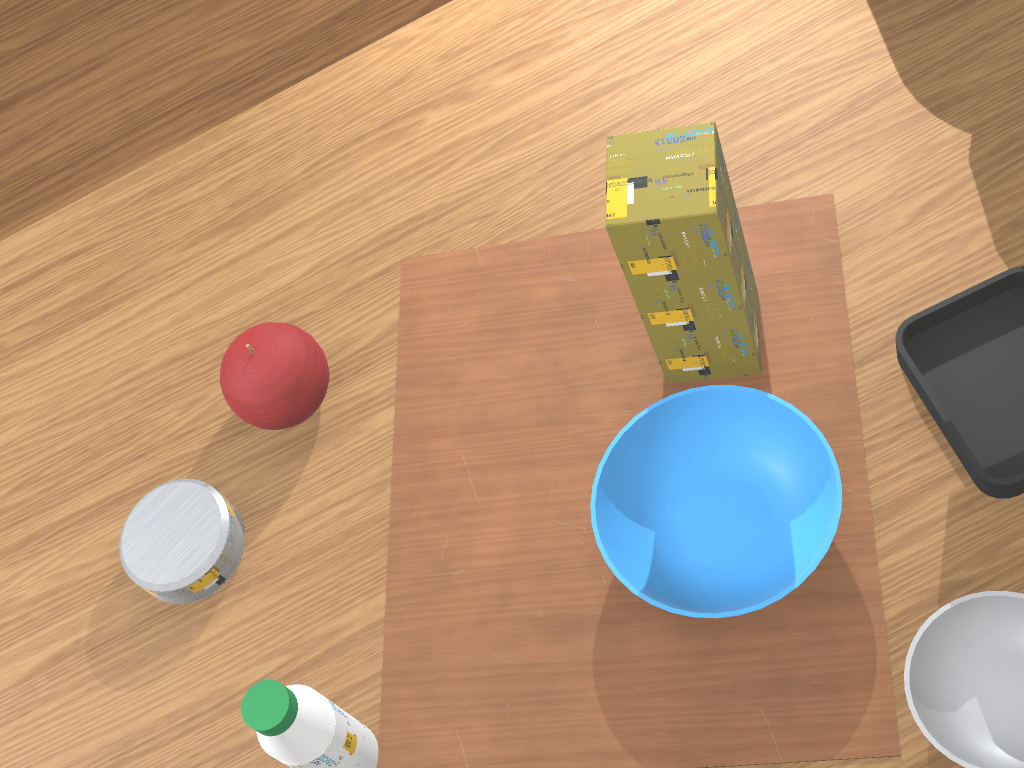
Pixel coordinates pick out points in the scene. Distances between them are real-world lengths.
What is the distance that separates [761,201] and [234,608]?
476 millimetres

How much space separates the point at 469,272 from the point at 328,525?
0.219m

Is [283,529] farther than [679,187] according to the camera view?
Yes

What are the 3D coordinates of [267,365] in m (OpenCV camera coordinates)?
(-0.172, -0.013, 1.019)

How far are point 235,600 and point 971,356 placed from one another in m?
0.529

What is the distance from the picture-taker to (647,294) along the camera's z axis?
2.955 feet

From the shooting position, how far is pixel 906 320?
37.55 inches

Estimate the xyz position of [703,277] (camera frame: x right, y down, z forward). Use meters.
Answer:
(0.116, -0.065, 0.880)

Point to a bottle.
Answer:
[306, 728]

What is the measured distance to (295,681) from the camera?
0.980 meters

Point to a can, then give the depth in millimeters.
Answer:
(182, 541), 1014 millimeters

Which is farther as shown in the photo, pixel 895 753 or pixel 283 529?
pixel 283 529

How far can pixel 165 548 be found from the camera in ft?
3.331

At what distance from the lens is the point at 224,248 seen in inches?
46.21

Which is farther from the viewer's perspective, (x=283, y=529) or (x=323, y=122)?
(x=323, y=122)

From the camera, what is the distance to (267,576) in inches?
40.29

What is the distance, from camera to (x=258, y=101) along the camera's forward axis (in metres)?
2.276

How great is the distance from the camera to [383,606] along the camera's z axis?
0.988 m

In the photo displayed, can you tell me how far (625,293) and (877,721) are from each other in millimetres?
351
